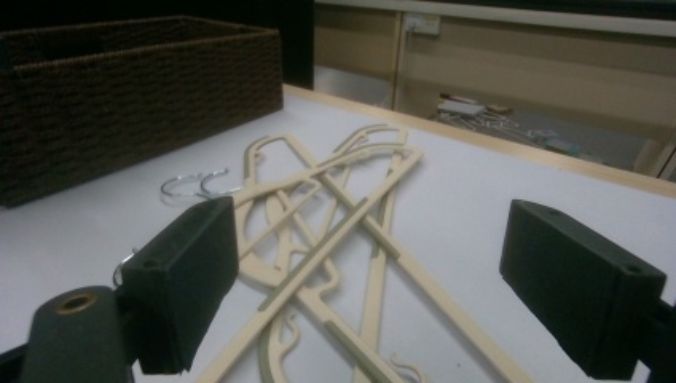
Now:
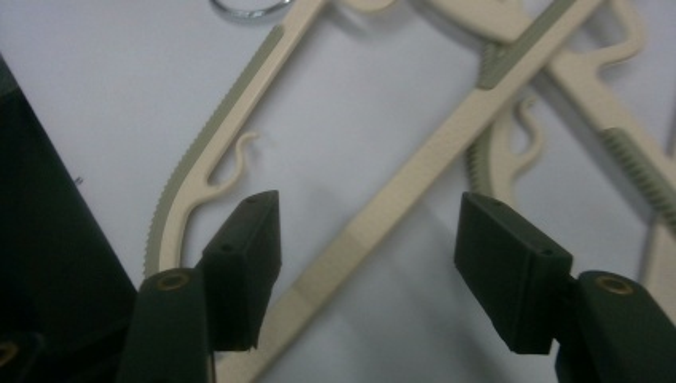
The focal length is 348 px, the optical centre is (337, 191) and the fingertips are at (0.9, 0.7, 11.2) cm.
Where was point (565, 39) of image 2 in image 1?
[302, 281]
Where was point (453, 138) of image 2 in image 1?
[243, 338]
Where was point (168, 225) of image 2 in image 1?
out of view
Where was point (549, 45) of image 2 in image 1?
[293, 285]
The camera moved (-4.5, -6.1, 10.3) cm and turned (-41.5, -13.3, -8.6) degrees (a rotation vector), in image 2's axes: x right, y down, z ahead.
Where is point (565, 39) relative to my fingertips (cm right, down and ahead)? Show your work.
Match in image 1: (302, 281)
Lens distortion: small
Without the rotation = (302, 281) rotated by (41.5, 13.3, 8.6) degrees = (394, 13)
Shift in x = 394 - 565 = -171 px
Pixels from centre = 394 - 337 = 57 px
Depth = (focal length × move right - pixels from centre × move ahead) / shift = (348 × (-4.5) - 57 × 10.3) / (-171) = (-1566 - 587.1) / (-171) = -2153.1 / (-171) = 12.6 cm
Right of the camera = (x - centre x) × depth / focal length = (565 - 337) × 12.6 / 348 = 8.3 cm
Down from the camera = (y - centre y) × depth / focal length = (39 - 191) × 12.6 / 348 = -5.5 cm
From the fingertips = (right, down, depth) - fingertips = (8.3, -5.5, 12.6) - (0.9, 0.7, 11.2) = (7.4, -6.2, 1.4) cm
Between the fingers? no
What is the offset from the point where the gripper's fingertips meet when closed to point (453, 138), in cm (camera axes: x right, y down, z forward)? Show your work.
Match in image 1: (243, 338)
Lens distortion: small
Without the rotation = (243, 338) rotated by (41.5, 13.3, 8.6) degrees = (330, 64)
Shift in x = 330 - 453 = -123 px
Pixels from centre = 330 - 337 = -7 px
Depth = (focal length × move right - pixels from centre × move ahead) / shift = (348 × (-4.5) - (-7) × 10.3) / (-123) = (-1566 - (-72.1)) / (-123) = -1493.9 / (-123) = 12.1 cm
Right of the camera = (x - centre x) × depth / focal length = (453 - 337) × 12.1 / 348 = 4.0 cm
Down from the camera = (y - centre y) × depth / focal length = (138 - 191) × 12.1 / 348 = -1.8 cm
From the fingertips = (right, down, depth) - fingertips = (4.0, -1.8, 12.1) - (0.9, 0.7, 11.2) = (3.1, -2.5, 0.9) cm
Between the fingers? no
